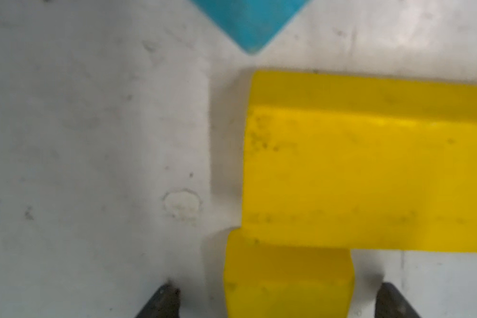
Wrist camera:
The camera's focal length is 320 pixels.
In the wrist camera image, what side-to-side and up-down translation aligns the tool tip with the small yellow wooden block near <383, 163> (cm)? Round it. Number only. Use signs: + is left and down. [-2, -6]
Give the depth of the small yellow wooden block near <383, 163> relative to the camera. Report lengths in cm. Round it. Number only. 5
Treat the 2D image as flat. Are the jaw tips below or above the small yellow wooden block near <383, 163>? below
